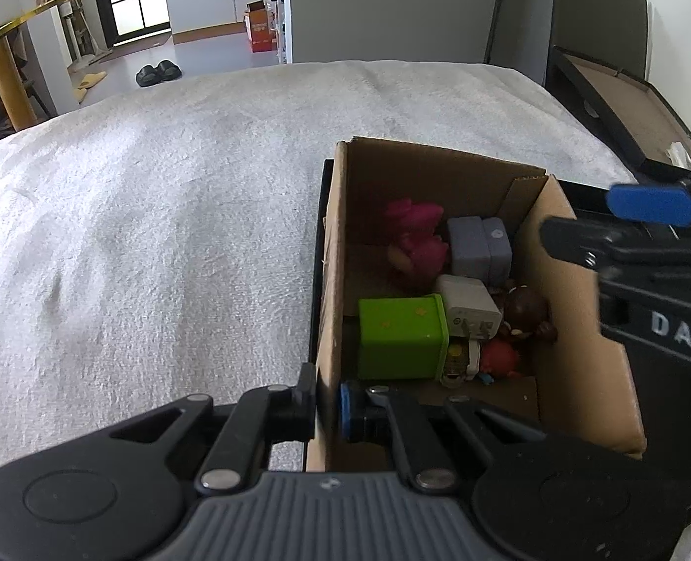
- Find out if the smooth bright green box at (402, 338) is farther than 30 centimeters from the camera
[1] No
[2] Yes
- [1] No
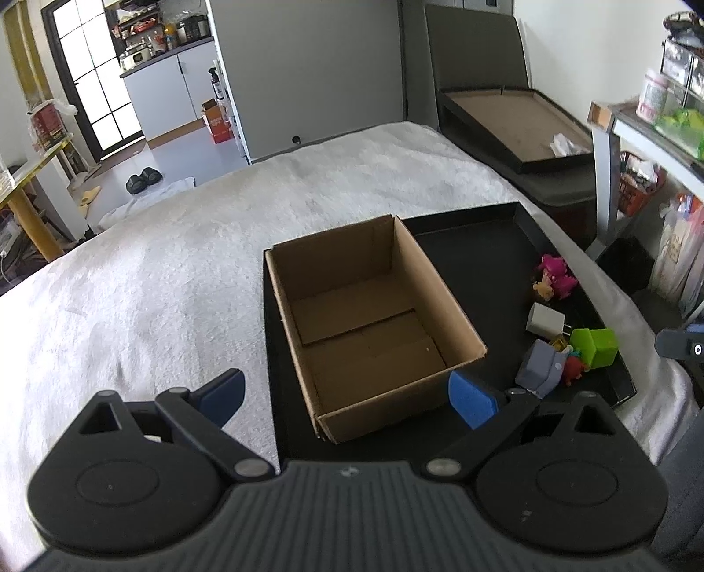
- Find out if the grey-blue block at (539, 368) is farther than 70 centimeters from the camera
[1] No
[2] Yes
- [1] No
